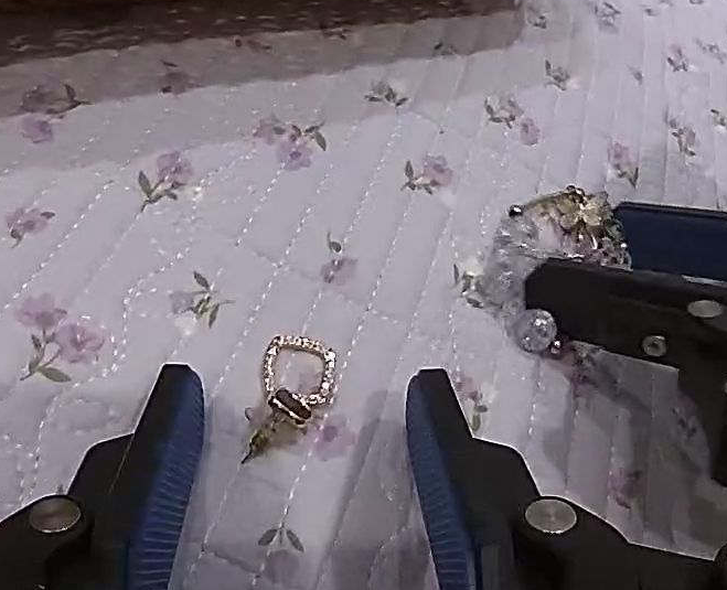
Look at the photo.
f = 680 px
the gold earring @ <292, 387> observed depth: 13.5 centimeters.
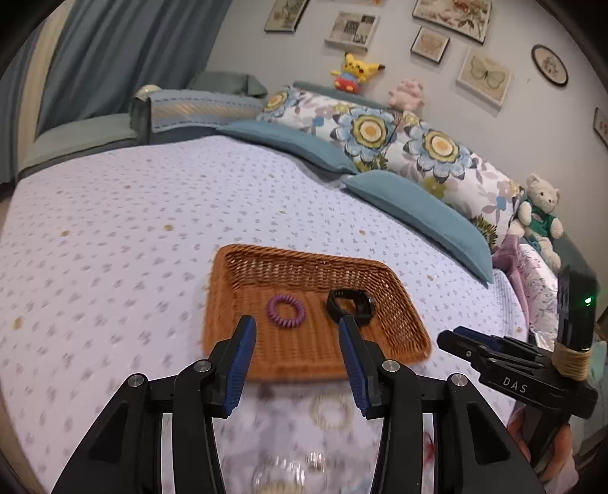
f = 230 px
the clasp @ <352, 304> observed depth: 34.9 centimeters.
